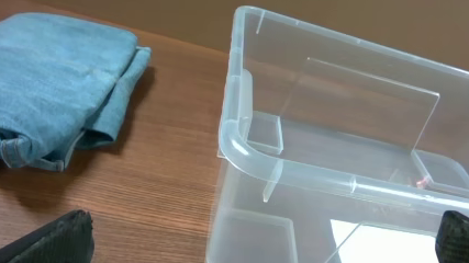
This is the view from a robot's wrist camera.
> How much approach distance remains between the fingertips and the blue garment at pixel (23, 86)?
It's 0.211 meters.
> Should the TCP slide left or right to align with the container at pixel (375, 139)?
Right, I think.
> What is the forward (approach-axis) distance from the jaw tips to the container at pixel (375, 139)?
Around 0.355 meters to go.
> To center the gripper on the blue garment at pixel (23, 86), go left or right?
The answer is left.
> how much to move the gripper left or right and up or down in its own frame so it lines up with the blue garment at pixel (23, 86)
You'd move 0.213 meters to the left and 0.050 meters down.
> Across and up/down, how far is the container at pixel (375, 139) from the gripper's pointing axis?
Aligning the claw with the container at pixel (375, 139) in the gripper frame takes 0.149 meters to the right and 0.194 meters down.
